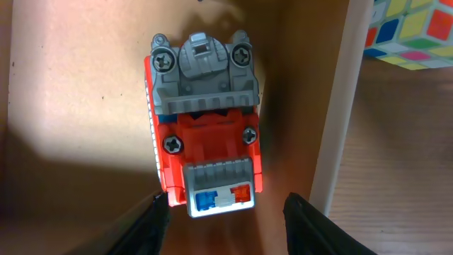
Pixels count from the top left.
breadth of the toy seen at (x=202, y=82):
2.3 in
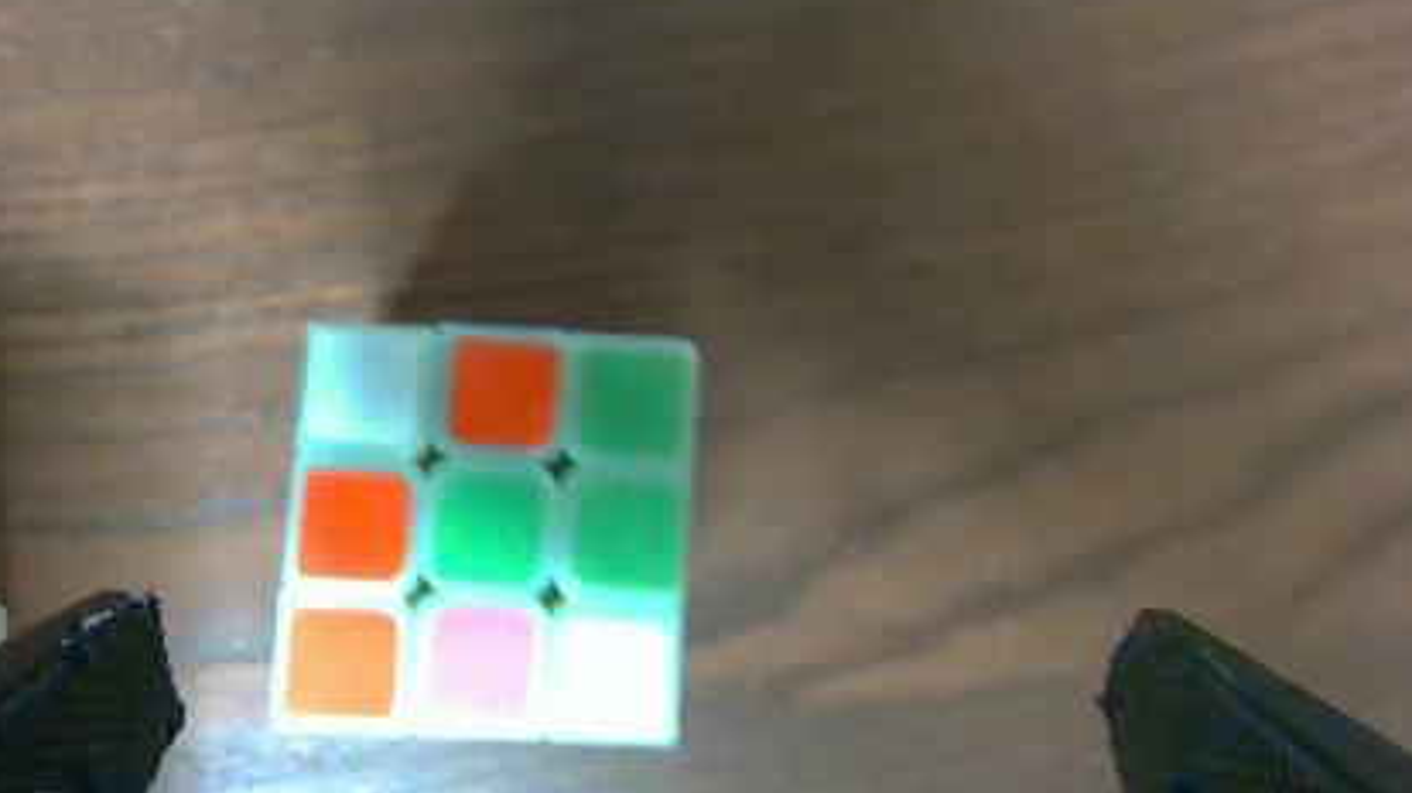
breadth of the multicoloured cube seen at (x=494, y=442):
2.2 in
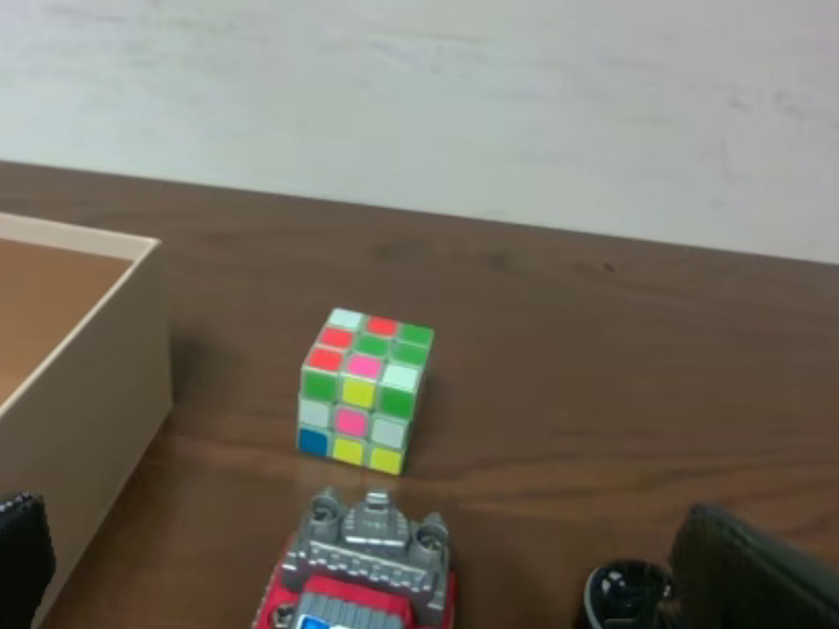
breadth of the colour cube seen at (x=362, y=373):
2.2 in
